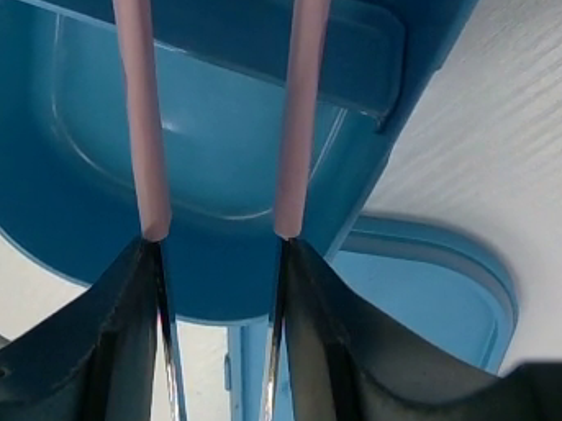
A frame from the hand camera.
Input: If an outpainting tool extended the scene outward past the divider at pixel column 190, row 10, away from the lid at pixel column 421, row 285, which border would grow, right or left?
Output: left
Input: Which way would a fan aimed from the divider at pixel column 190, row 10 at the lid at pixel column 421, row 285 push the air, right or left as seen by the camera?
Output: right
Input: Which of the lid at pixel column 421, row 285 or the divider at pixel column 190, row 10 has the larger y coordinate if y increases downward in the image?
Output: the lid
